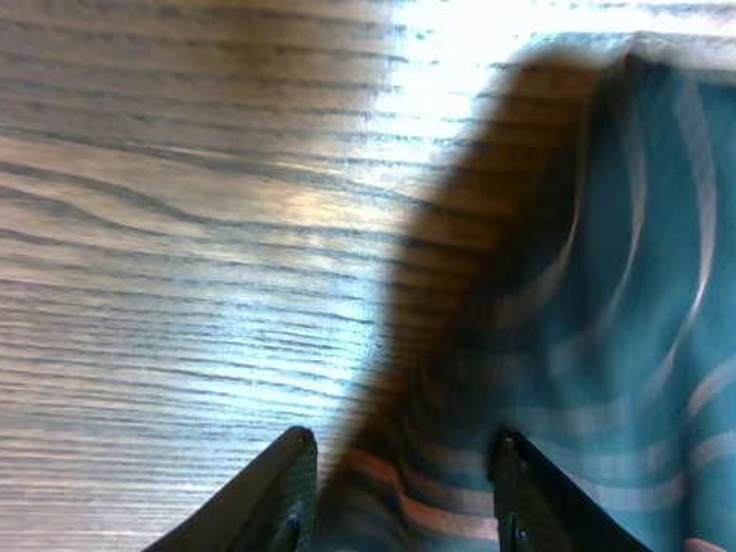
Input: Camera-to-surface at (43, 457) range? Round it. Write numbers in words.
Output: fourteen centimetres
Input: Depth estimate for the surface at (499, 121), please. Round it. Write numbers in words.
Output: ten centimetres
Input: camera to the surface at (405, 462) distance pls
Round it. Write numbers in words.
Output: fourteen centimetres
Input: nearer the camera? the surface at (557, 519) or the surface at (632, 270)
Output: the surface at (557, 519)
Input: Distance from camera: which is greater, the surface at (358, 258) or the surface at (253, 471)?
Output: the surface at (358, 258)
Input: I'm wondering how far the surface at (499, 121) is from the surface at (358, 258). Round it. Write numbers in words.
Output: four centimetres
